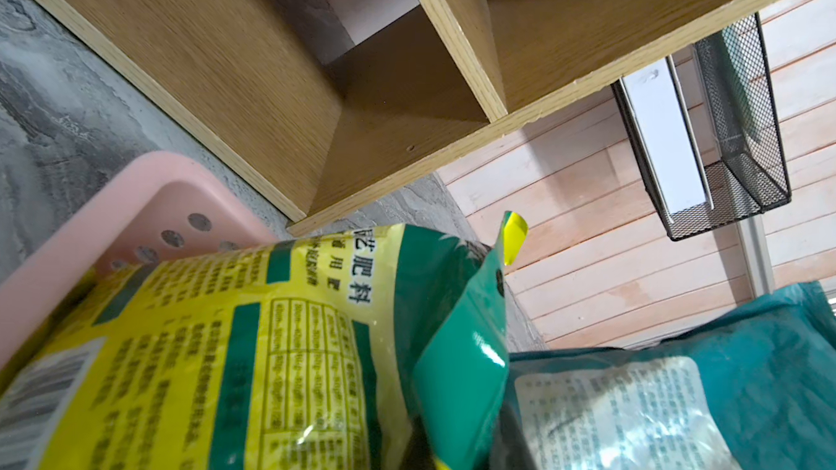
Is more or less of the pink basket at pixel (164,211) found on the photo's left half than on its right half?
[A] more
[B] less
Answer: [A] more
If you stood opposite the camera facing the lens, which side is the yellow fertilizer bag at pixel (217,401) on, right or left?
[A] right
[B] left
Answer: [A] right
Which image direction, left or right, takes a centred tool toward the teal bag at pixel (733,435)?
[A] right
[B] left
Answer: [A] right
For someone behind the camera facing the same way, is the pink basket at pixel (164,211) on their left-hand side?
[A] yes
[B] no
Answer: [A] yes
